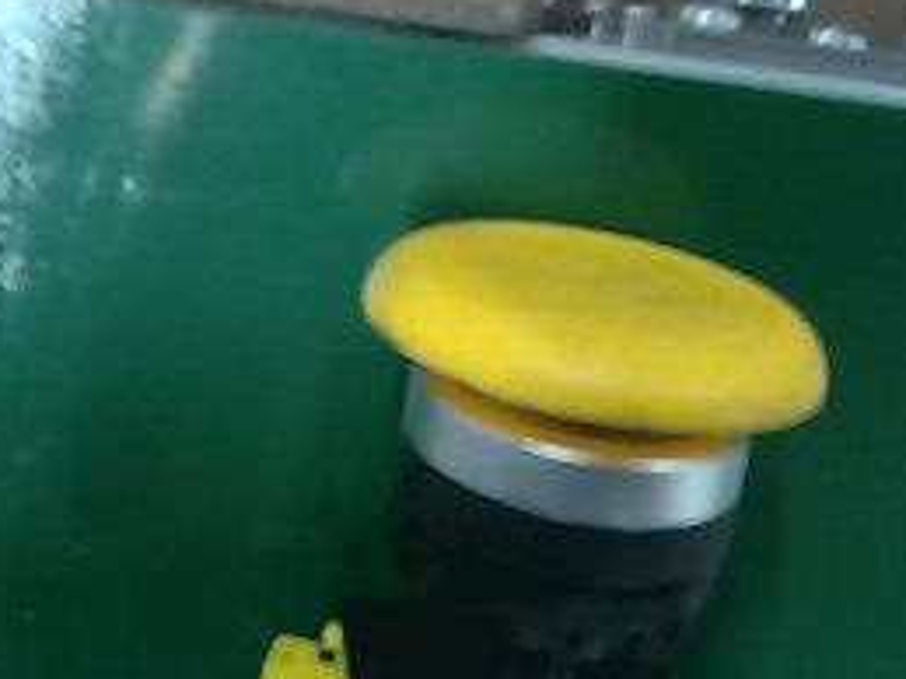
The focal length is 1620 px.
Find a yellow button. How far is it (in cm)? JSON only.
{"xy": [561, 320], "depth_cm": 13.6}
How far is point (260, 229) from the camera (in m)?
0.154
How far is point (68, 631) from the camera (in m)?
0.159
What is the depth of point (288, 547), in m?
0.159
